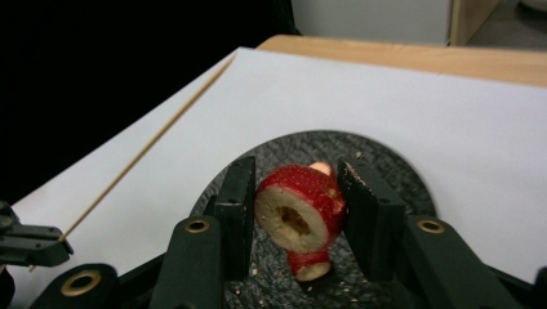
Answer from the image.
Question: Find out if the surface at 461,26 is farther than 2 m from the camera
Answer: no

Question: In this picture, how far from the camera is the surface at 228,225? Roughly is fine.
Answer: 7 cm

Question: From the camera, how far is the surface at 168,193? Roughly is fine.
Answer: 34 cm

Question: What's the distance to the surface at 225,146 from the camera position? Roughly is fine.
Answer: 37 cm

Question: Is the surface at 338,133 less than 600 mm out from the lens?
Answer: yes

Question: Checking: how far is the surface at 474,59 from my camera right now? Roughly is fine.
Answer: 35 cm

